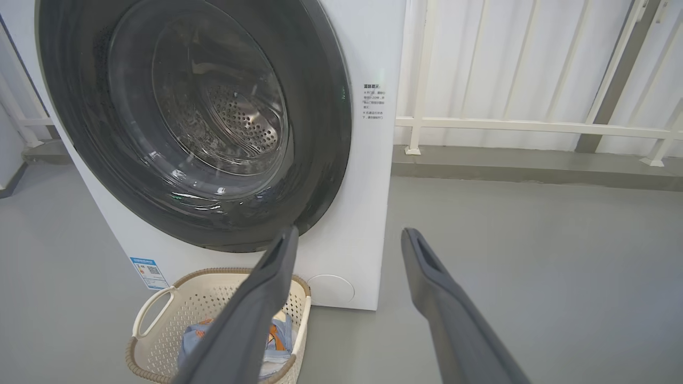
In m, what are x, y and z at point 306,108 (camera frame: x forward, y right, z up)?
(0.327, -0.043, 0.104)

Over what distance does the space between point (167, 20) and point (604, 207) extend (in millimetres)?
1350

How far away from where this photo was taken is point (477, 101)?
1141 millimetres

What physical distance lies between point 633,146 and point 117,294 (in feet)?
6.620

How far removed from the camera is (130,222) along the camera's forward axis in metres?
0.512

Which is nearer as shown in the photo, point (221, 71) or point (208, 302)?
point (221, 71)

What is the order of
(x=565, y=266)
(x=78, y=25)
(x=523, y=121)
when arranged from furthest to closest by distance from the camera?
(x=523, y=121)
(x=565, y=266)
(x=78, y=25)

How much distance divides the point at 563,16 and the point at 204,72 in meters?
1.251

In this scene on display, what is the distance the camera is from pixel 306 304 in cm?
43.9

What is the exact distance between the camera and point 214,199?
1.480 ft

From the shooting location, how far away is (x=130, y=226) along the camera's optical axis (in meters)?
0.519

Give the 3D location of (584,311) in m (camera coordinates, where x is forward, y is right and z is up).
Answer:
(0.566, 0.540, -0.266)

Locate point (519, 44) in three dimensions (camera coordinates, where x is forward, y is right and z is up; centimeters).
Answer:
(101.2, 70.0, 58.1)

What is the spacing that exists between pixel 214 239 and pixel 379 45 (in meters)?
0.393

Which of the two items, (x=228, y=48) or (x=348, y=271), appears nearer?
(x=228, y=48)

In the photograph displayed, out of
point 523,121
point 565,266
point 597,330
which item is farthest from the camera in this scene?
point 523,121

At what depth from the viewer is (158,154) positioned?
1.481ft

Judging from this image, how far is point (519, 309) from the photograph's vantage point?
1.901 ft

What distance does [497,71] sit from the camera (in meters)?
1.072

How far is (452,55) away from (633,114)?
0.778 metres

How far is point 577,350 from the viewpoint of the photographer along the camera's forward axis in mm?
491

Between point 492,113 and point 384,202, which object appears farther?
point 492,113

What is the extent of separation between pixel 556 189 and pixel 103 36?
54.73 inches
